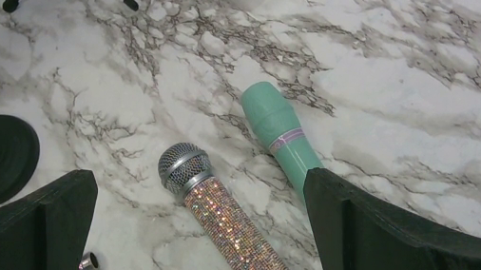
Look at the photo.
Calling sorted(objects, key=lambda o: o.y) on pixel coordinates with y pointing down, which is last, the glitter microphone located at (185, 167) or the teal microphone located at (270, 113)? the glitter microphone
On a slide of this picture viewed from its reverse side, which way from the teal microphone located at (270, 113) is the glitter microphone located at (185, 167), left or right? right
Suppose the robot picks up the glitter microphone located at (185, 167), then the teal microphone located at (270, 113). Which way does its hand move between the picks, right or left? right
